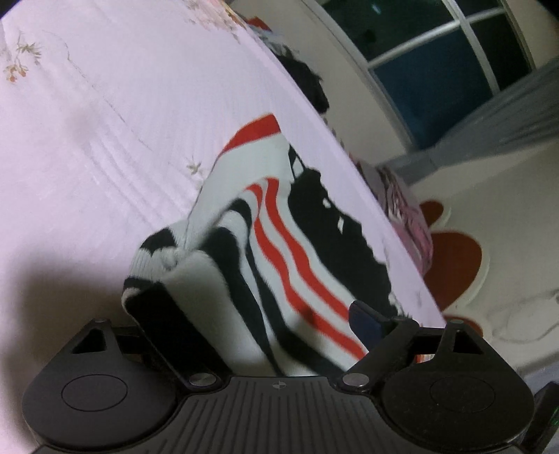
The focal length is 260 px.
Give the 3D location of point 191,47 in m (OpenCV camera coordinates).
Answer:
(-0.094, -0.209, 0.212)

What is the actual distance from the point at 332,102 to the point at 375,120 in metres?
0.34

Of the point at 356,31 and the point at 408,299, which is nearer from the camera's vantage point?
the point at 408,299

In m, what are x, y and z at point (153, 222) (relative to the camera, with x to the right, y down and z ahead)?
(-0.069, -0.010, 0.131)

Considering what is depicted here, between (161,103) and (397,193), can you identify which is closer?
(161,103)

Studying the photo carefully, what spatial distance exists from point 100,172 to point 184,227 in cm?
6.0

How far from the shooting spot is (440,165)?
1.65 metres

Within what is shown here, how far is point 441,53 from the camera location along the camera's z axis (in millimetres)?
1189

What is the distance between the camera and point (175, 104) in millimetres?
172

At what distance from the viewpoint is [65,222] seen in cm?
8.7

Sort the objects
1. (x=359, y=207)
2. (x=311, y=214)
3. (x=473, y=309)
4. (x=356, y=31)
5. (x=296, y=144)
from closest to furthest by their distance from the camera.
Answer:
(x=311, y=214)
(x=296, y=144)
(x=359, y=207)
(x=473, y=309)
(x=356, y=31)

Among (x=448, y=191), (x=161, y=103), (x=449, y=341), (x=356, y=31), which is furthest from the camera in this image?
(x=448, y=191)

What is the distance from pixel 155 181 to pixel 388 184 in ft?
4.36

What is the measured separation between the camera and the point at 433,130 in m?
1.59

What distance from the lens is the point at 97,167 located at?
10.7cm

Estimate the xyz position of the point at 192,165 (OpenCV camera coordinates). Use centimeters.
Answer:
(-6.0, -5.3, 17.0)

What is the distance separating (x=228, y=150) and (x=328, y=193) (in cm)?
17.0

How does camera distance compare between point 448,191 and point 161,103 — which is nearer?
point 161,103

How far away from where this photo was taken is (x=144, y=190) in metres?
0.13

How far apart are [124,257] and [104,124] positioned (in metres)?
0.08

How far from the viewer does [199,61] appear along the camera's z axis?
21.4cm

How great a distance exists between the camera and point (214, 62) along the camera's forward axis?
0.24m

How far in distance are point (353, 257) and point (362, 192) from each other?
20.6 centimetres
